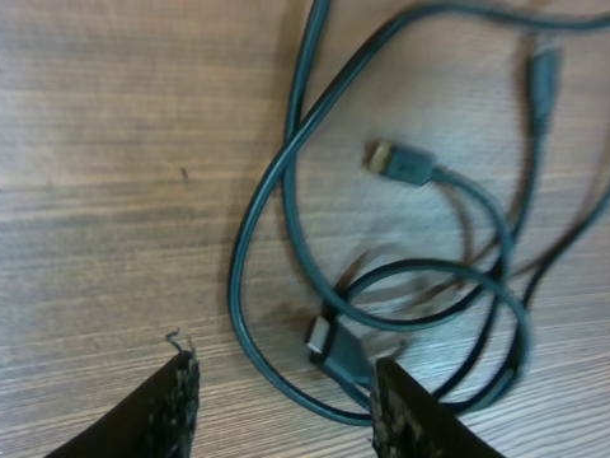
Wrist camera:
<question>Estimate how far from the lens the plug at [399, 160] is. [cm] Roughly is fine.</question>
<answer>Looks like 17 cm.</answer>
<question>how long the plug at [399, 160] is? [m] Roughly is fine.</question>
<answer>I'd guess 0.03 m.</answer>
